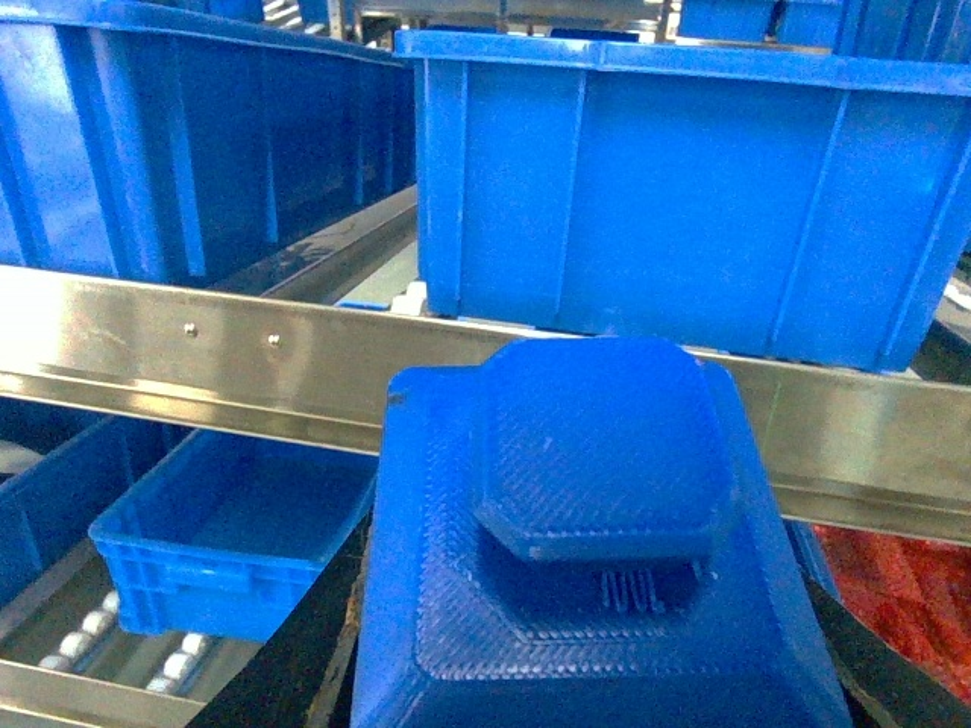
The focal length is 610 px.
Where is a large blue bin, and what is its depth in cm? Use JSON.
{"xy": [554, 613], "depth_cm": 6.2}
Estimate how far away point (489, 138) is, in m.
0.35
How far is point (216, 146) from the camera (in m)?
0.40
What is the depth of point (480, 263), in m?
0.38
